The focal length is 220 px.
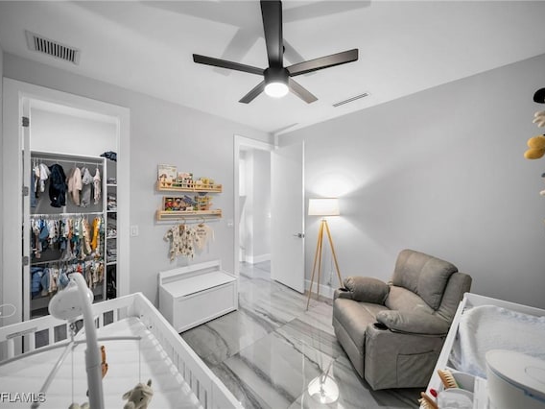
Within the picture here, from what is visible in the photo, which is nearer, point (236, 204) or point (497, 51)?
point (497, 51)

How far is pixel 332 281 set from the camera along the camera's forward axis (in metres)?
3.19

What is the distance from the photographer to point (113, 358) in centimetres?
128

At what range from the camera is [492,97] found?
1888 millimetres

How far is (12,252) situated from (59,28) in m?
1.75

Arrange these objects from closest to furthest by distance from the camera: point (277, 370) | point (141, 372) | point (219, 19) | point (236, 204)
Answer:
point (141, 372), point (219, 19), point (277, 370), point (236, 204)

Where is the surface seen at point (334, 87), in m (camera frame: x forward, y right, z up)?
(2.33, 0.67, 1.24)

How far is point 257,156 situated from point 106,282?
3.49 metres

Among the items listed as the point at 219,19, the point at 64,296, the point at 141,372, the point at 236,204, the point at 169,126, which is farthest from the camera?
the point at 236,204

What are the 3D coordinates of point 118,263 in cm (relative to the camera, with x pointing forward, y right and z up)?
(241, -158, -61)

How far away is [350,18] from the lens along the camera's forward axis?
4.74ft

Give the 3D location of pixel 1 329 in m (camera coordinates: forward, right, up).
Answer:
(1.39, -1.56, -0.72)

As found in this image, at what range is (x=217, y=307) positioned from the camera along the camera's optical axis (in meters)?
2.69

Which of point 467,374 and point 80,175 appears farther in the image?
point 80,175

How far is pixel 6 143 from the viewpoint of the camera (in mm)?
1922

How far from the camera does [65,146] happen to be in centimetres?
335

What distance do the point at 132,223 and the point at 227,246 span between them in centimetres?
122

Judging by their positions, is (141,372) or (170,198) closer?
(141,372)

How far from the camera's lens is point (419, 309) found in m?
1.65

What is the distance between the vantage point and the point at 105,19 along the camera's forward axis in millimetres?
1571

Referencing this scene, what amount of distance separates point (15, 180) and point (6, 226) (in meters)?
0.37

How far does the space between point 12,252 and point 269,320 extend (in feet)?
7.79

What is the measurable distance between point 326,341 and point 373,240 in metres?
1.30
